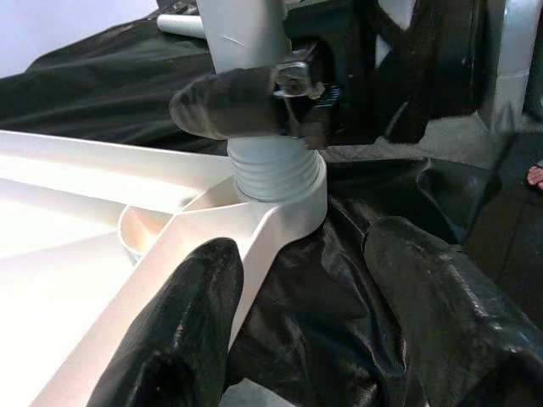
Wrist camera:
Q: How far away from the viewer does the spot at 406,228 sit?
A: Roughly 8.7 cm from the viewpoint.
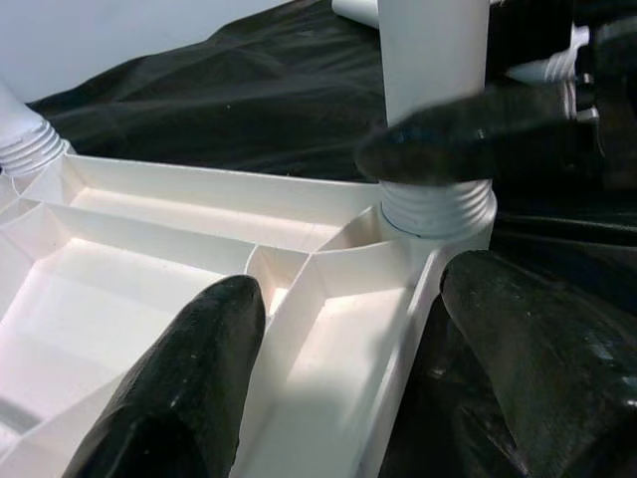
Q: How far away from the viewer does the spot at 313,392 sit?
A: Roughly 15.2 cm from the viewpoint.
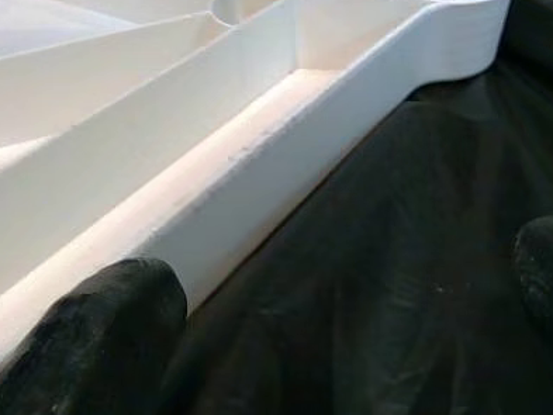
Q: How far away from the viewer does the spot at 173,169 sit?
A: Roughly 17.6 cm from the viewpoint.
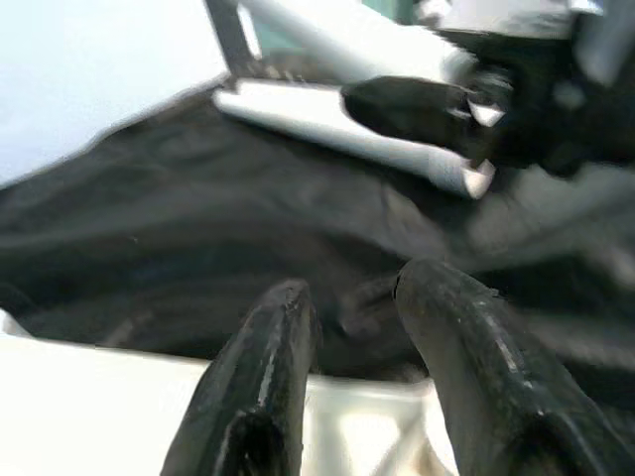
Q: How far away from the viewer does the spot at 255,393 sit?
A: Roughly 6.1 cm from the viewpoint.
